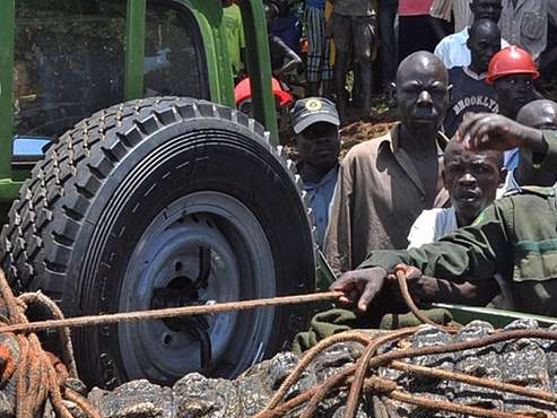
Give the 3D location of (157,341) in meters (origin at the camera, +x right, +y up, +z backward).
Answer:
(-0.37, -0.41, -3.77)

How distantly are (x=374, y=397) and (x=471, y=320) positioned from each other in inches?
53.3

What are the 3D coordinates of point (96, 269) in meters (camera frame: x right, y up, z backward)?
(-0.50, -0.17, -3.44)

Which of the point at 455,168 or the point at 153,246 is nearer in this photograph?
the point at 153,246

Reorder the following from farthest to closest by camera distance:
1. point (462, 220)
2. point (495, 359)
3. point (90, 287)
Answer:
1. point (462, 220)
2. point (90, 287)
3. point (495, 359)

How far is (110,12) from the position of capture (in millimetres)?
4285

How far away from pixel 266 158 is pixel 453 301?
86 cm

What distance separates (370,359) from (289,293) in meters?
1.37

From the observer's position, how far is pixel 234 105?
16.1 ft

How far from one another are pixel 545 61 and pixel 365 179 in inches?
204

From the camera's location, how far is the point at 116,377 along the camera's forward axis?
141 inches

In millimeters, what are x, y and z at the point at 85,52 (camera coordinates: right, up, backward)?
(-644, 520, -4201)

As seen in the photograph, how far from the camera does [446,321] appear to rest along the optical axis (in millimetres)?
3730

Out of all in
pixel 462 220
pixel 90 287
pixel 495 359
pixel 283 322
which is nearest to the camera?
pixel 495 359

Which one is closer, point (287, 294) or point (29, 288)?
point (29, 288)

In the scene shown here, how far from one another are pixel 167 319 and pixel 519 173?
97.6 inches

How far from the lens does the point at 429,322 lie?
11.4 feet

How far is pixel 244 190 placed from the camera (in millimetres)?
3918

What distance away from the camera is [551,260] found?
4.20m

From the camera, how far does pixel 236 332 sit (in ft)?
12.9

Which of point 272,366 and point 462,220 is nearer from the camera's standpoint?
point 272,366

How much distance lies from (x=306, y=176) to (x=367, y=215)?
714 millimetres

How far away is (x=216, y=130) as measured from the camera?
3.78 m
